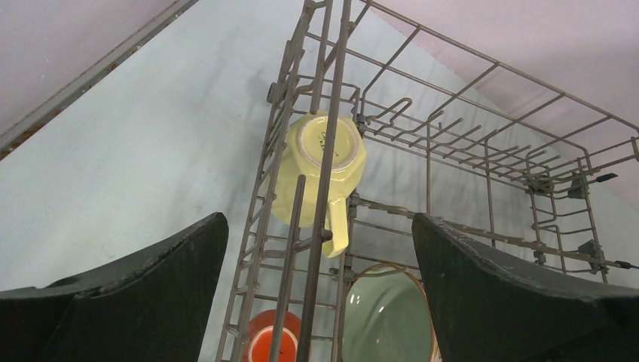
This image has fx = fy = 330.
- Do you know how far the fingertips are from the pale yellow cup?
A: 2.7 cm
B: 4.7 cm
C: 1.5 cm
D: 8.2 cm
- D
- Do you know how far the fingertips are from the green bowl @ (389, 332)?
A: 11.3 cm
B: 20.9 cm
C: 3.3 cm
D: 6.1 cm
- B
